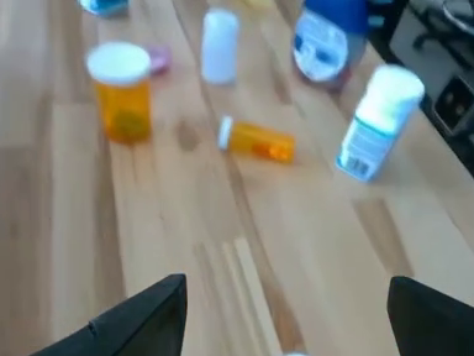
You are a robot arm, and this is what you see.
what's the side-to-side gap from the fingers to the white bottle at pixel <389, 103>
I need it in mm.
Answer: The off-center distance of the white bottle at pixel <389, 103> from the gripper centerline is 83 mm right.
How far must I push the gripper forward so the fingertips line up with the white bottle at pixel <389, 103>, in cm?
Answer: The fingertips would come level with the white bottle at pixel <389, 103> after a forward move of 20.5 cm.
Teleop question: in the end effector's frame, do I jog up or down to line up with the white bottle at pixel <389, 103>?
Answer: To aim directly at the white bottle at pixel <389, 103>, the end effector must shift, in its own frame, up.
